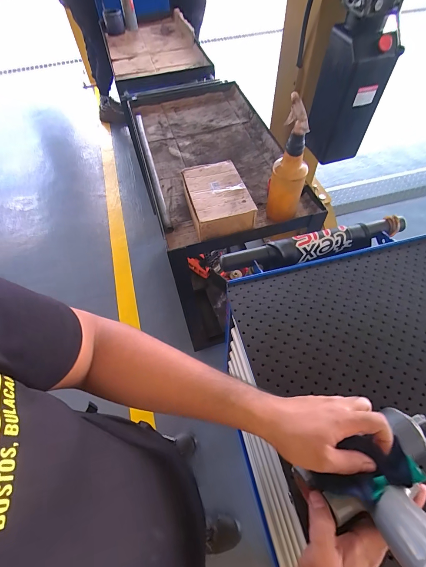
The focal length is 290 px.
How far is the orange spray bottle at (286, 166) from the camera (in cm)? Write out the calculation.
Opposite edges: (300, 97), (269, 220)
Physical size: about 31.8 cm
Size in pixels = sqrt((300 - 269)^2 + (220 - 97)^2) = 127 px
Depth = focal length * physical size / size in pixels = 290 * 31.8 / 127 = 72.6 cm
